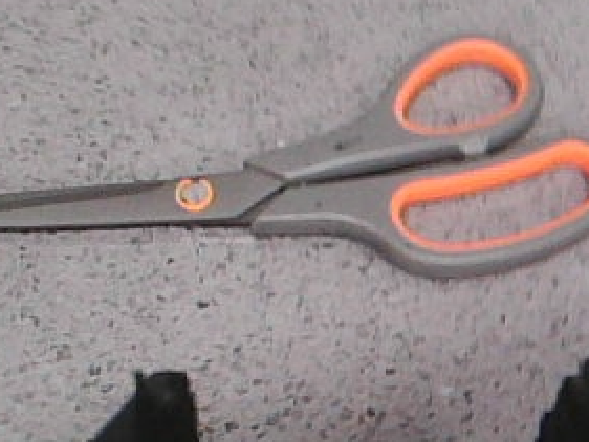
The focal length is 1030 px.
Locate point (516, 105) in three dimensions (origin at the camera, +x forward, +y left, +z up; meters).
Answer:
(0.299, -0.065, 0.034)

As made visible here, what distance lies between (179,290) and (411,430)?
0.073 meters

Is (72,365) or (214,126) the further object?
(214,126)

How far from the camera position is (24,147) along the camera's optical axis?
0.305m

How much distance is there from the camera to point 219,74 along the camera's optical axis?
0.317 metres

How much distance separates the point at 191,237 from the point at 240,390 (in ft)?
0.152

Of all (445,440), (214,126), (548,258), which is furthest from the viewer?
(214,126)

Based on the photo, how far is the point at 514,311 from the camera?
281 millimetres

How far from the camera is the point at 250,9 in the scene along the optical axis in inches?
12.90

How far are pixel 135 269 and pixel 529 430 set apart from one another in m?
0.114

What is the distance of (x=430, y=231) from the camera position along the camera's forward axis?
29.3cm

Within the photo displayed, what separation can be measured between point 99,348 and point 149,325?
14 millimetres

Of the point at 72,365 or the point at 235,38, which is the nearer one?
the point at 72,365

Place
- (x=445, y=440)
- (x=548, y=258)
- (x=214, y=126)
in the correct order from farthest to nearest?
1. (x=214, y=126)
2. (x=548, y=258)
3. (x=445, y=440)

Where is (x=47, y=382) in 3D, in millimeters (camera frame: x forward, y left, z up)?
(274, 63, -41)

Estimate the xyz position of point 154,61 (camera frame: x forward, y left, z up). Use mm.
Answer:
(319, 43, 49)

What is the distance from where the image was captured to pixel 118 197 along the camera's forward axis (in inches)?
11.43

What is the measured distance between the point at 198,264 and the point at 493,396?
8.7cm

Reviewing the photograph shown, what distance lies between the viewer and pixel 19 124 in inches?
12.17

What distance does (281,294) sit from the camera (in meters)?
0.285

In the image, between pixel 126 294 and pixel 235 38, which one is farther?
pixel 235 38

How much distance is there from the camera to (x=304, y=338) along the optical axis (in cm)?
27.8

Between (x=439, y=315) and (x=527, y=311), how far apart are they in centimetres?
2.4
